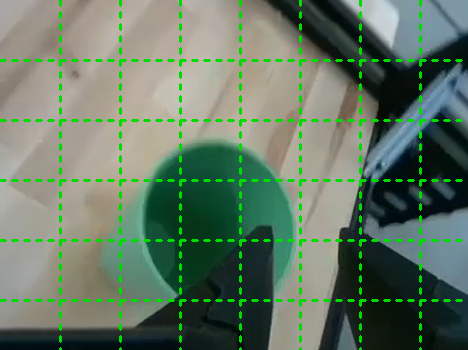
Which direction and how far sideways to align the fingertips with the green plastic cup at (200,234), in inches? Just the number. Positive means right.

-2.4

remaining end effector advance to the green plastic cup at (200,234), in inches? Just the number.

6.6

